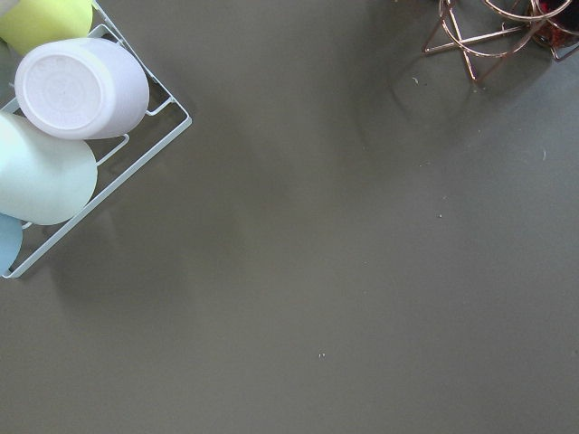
Pixel (378, 372) is how far from the camera? In cm, please.
Answer: It's about 39.1 cm away.
Is pixel (41, 103) more distant from the camera than 50 cm? Return a boolean.
Answer: False
Is pixel (572, 104) less than 60 cm away from where the picture was taken? Return a boolean.
Answer: True
From where this photo was taken, how far away is pixel (459, 419)? In cm, please.
Answer: I'd say 38.8 cm.
From this vantage point, how far off is pixel (239, 193)? In cm, please.
Answer: Depth: 40.5 cm.
